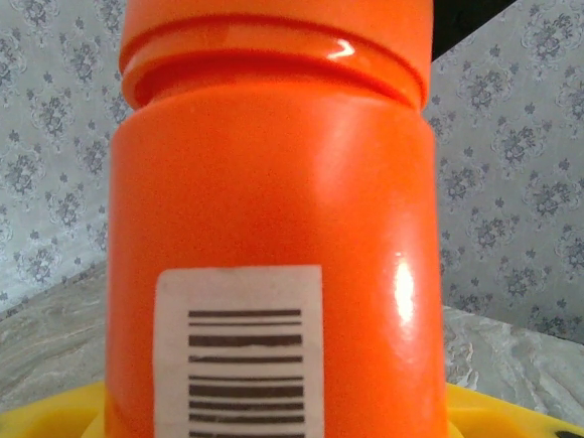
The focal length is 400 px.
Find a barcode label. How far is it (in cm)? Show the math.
Position in the image: (238, 346)
Opposite edges: (154, 376), (322, 374)
Apparent span = sqrt((322 - 154)^2 + (376 - 374)^2) = 168 px
True span ≈ 2.0 cm
Distance from the camera = focal length * true span / apparent span = 400 * 2.0 / 168 = 4.8 cm
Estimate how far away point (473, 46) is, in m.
0.514
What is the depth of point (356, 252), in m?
0.045
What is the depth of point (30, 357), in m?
0.430
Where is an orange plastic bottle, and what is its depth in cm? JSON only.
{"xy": [274, 151], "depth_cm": 4.3}
